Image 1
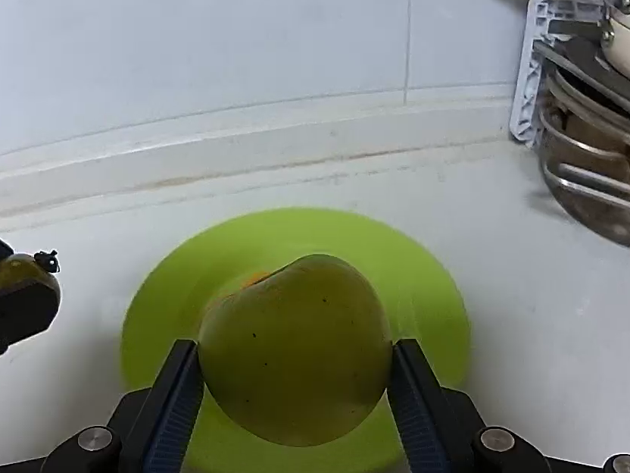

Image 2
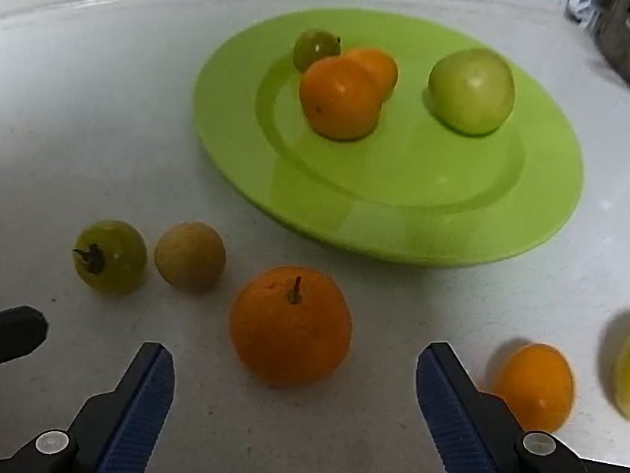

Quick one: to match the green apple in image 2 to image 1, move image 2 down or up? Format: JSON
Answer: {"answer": "down"}
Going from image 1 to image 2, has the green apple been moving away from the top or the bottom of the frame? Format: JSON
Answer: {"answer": "the bottom"}
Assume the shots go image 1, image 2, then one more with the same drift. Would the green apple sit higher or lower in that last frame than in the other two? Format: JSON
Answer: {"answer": "higher"}
